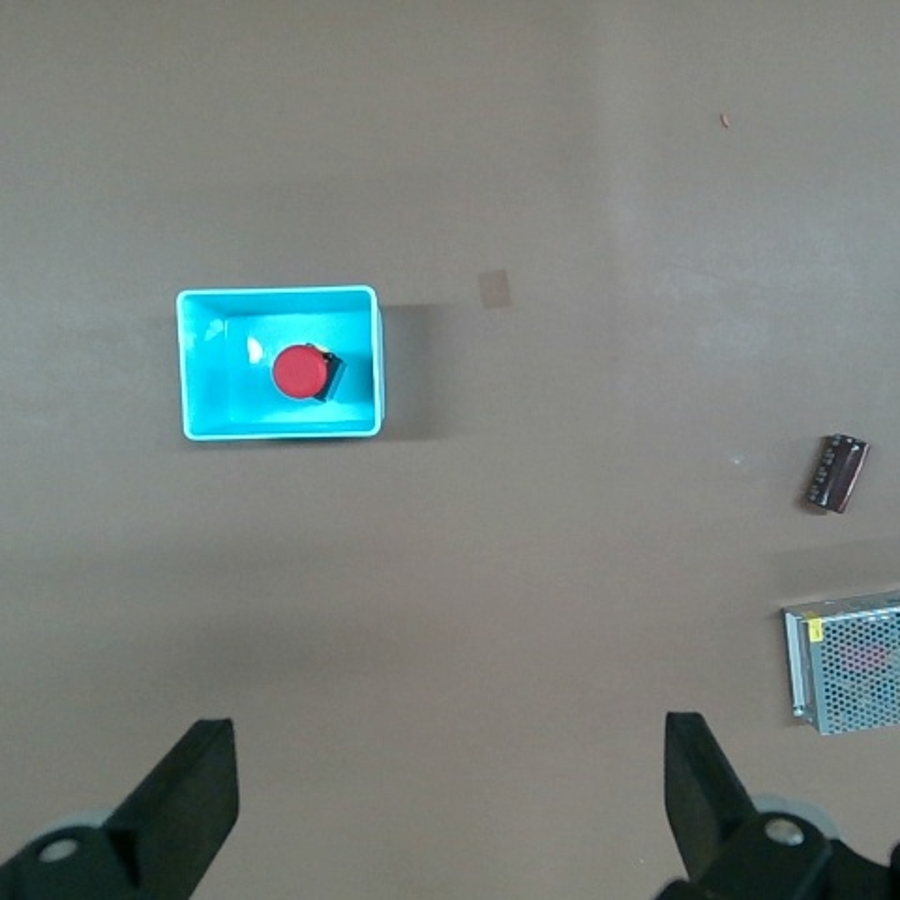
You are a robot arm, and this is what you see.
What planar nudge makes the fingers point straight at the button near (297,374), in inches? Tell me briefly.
You'd go 5.3 in left and 3.6 in up.
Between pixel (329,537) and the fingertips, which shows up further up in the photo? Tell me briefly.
In the photo, pixel (329,537) appears further up.
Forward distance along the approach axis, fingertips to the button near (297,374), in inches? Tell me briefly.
14.2 in ahead.
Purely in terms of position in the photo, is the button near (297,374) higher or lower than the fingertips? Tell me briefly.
In the photo, the button near (297,374) appears higher than the fingertips.
